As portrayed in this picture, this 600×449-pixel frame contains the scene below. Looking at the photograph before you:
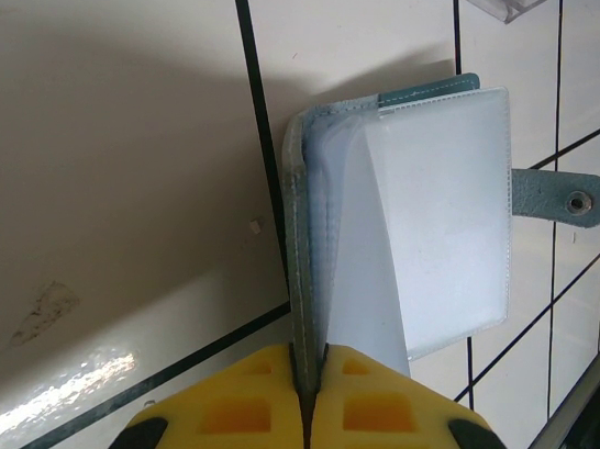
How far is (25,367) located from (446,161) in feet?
0.434

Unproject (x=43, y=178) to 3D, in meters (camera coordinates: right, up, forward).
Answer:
(-0.054, 0.010, 0.091)

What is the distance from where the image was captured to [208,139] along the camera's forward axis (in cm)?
11.3

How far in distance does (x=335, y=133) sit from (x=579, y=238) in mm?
259

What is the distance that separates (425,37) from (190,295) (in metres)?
0.125

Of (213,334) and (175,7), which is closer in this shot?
(175,7)

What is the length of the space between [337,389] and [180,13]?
0.090 metres

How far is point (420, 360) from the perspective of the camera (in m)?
0.196

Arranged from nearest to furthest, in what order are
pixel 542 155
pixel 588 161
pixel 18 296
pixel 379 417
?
pixel 379 417, pixel 18 296, pixel 542 155, pixel 588 161

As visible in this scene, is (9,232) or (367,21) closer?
(9,232)

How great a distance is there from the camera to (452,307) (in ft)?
0.550

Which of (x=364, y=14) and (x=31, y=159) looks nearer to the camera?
(x=31, y=159)

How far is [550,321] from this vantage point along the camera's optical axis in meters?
0.290

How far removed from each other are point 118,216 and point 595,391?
0.434 m

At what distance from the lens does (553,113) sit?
24.0cm

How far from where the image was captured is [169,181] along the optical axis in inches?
4.27

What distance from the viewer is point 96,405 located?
107 millimetres

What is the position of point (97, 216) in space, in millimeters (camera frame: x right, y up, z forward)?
(-46, 2, 99)

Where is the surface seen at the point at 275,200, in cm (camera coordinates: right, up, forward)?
(-0.7, 0.7, 13.0)

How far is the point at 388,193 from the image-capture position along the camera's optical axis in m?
0.139

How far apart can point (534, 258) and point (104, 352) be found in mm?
240

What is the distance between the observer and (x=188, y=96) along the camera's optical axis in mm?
107

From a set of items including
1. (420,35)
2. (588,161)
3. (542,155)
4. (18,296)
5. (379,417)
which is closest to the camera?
(379,417)
